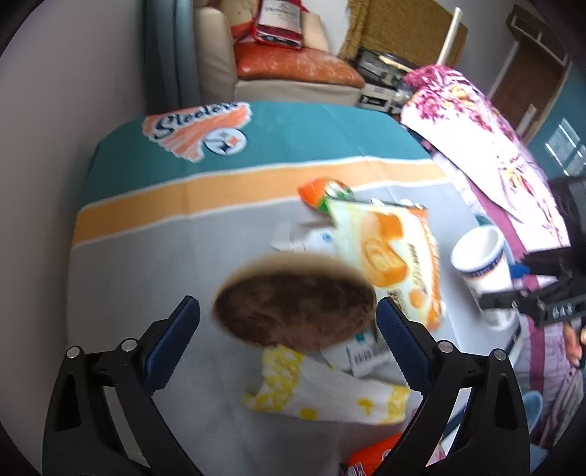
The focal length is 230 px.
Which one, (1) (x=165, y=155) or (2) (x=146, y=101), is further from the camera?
(2) (x=146, y=101)

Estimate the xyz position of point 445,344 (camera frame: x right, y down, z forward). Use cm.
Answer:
(6.1, 4.1, 6.3)

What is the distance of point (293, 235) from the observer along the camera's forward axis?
0.22 metres

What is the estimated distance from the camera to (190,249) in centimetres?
19.4

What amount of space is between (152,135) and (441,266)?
1.419ft

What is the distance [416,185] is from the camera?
0.30m

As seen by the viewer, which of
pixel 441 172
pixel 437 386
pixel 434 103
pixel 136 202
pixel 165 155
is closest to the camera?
pixel 437 386

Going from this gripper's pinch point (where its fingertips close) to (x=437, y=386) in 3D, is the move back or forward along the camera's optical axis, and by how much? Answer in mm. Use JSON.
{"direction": "back", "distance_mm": 85}

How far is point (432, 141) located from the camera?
60.3 cm

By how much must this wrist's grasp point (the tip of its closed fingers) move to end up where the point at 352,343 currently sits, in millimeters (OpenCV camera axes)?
(52, 48, 28)

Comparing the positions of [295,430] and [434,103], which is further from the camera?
[434,103]

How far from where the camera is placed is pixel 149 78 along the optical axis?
557 millimetres

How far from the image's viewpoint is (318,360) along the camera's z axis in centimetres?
15.9

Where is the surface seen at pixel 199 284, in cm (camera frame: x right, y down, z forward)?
(-7.4, 4.0, 18.0)

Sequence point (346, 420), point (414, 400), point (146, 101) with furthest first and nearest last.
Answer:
point (146, 101) > point (414, 400) > point (346, 420)

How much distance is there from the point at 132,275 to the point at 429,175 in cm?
45.4

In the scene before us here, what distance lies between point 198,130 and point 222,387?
309 millimetres

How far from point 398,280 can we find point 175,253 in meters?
0.20

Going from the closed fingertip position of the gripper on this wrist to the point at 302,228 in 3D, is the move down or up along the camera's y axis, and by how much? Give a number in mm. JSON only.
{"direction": "up", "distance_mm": 44}

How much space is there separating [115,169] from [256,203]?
20.2cm

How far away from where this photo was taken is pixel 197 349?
0.15 metres

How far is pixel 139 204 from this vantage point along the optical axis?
207mm

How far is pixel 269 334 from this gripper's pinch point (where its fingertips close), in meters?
0.04

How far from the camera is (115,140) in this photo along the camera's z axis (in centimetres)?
25.0

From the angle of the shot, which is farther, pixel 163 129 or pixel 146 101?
pixel 146 101

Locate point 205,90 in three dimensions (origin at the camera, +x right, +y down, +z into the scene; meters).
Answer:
(-0.324, -0.589, 0.715)

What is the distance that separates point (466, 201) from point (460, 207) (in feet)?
1.20
